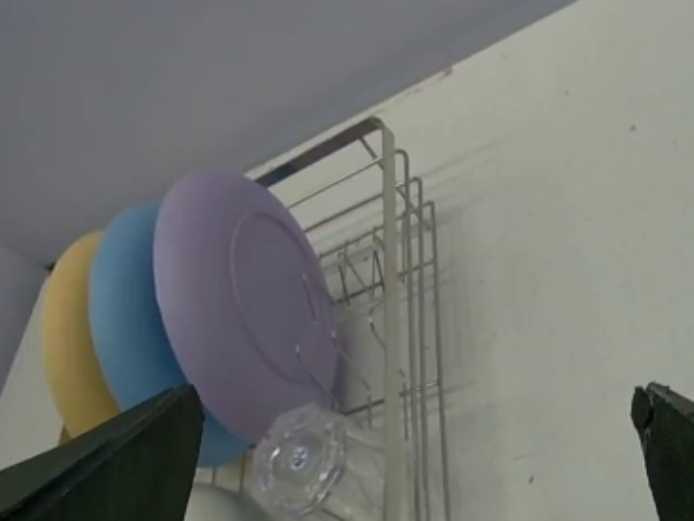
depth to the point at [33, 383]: 93 cm
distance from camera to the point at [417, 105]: 75 cm
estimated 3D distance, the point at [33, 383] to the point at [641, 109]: 75 cm
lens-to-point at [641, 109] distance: 56 cm
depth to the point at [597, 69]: 61 cm
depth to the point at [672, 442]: 12 cm
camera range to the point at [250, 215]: 51 cm
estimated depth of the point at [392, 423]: 40 cm
